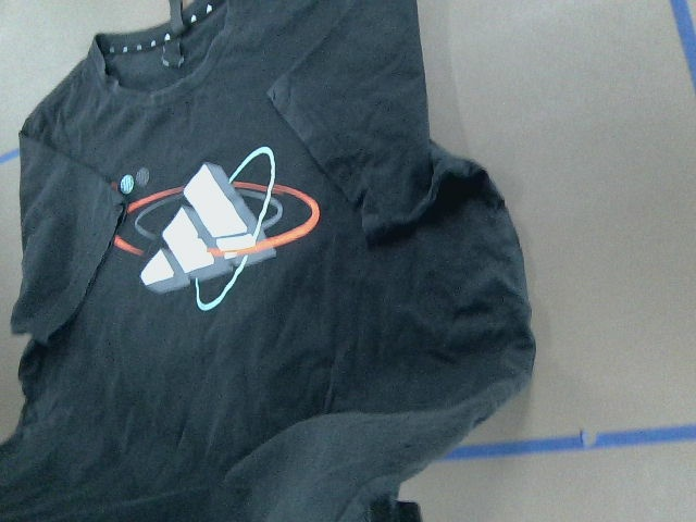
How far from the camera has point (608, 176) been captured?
0.372m

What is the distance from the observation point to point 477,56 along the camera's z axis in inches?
16.37

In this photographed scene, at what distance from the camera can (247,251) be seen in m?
0.483

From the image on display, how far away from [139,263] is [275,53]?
0.849 ft

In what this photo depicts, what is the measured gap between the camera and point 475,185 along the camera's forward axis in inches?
15.88

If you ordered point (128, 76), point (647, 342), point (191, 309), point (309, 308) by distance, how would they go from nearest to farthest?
point (647, 342), point (309, 308), point (191, 309), point (128, 76)

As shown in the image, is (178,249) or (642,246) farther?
(178,249)

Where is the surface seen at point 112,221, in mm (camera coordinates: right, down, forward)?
(-261, -42, 554)

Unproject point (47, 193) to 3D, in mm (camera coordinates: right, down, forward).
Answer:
(-358, -79, 596)

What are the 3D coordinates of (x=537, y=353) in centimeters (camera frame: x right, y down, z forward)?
(14.2, 7.1, 38.0)

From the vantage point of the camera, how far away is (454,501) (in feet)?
1.296

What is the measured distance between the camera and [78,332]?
1.803 ft

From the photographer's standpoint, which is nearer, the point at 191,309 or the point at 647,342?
the point at 647,342

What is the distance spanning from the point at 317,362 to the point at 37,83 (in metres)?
0.511

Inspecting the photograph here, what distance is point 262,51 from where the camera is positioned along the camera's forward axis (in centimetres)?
49.3

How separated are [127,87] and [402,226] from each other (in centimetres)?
35.8

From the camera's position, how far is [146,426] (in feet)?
1.626

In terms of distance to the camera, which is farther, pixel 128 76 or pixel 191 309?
pixel 128 76

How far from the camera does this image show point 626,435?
1.164ft

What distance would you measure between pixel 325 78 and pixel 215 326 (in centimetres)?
25.3

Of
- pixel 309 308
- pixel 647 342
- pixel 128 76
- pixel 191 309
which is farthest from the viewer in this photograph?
pixel 128 76

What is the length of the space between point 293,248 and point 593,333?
258 millimetres

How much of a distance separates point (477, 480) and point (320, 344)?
164mm
